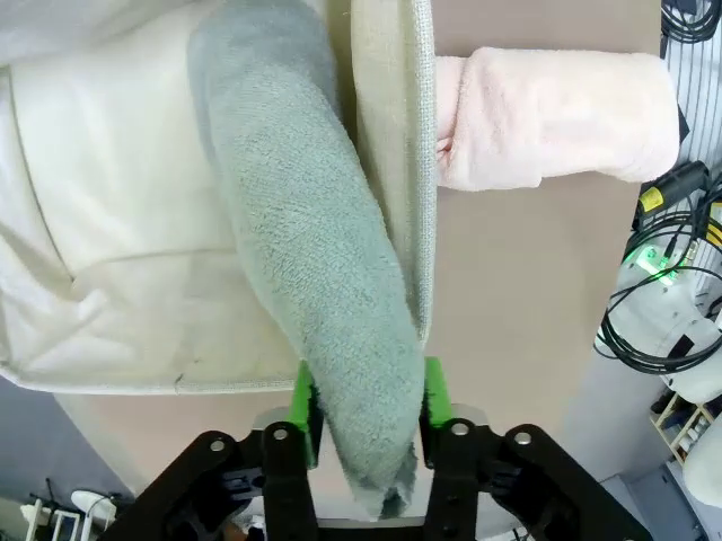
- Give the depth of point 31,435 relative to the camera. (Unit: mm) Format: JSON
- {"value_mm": 1669}
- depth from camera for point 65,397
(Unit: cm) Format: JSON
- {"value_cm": 153.1}
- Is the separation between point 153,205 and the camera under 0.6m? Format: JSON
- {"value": true}
